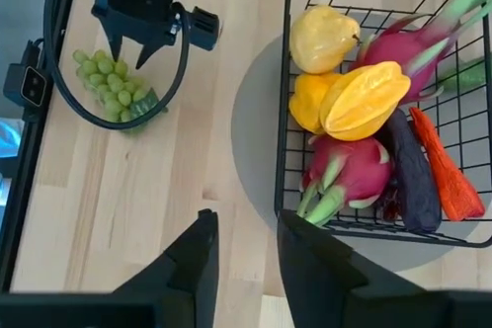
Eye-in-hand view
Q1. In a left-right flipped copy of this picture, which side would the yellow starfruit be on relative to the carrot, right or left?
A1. right

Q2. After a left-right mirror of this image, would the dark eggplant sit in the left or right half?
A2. left

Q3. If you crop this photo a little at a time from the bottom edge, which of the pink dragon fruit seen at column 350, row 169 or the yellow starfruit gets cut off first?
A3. the pink dragon fruit

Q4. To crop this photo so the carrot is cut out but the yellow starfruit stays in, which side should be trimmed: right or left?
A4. right

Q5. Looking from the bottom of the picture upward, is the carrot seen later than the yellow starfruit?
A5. no

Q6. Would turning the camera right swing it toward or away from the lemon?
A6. toward

